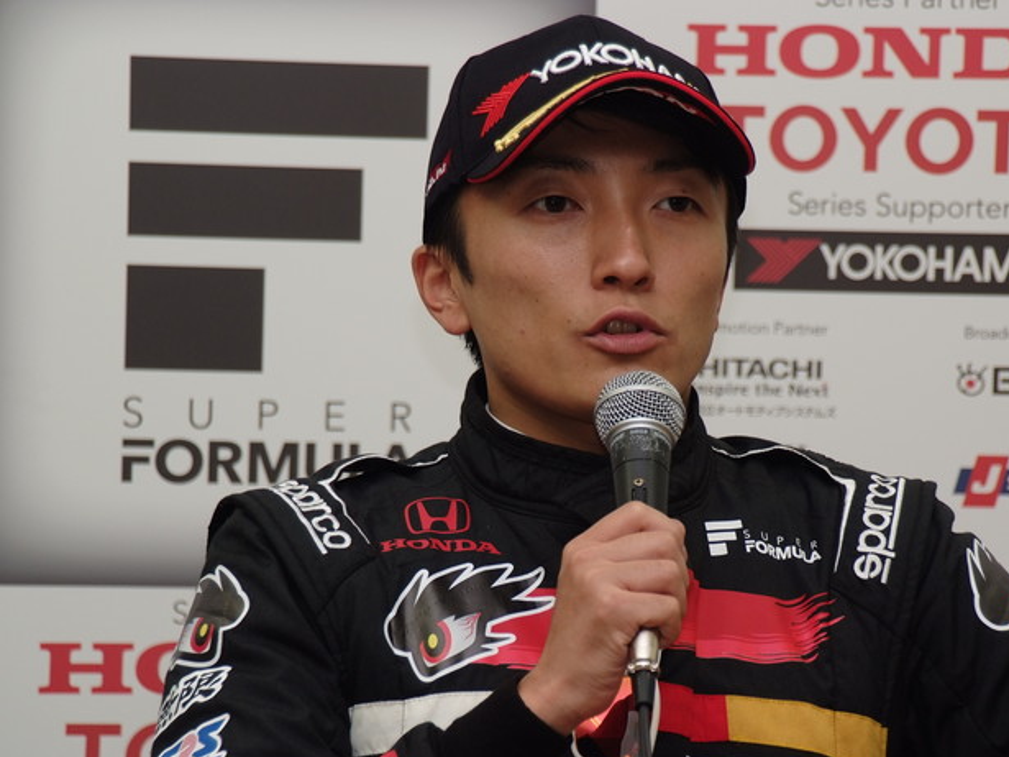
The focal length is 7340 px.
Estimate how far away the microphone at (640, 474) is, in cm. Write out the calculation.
Edges: (638, 370), (638, 672)
Physical size across the view ~ 16.7 cm
Size in the image = 672 - 370 = 302 px
Distance = focal length * physical size / size in the image = 7340 * 16.7 / 302 = 405.9 cm
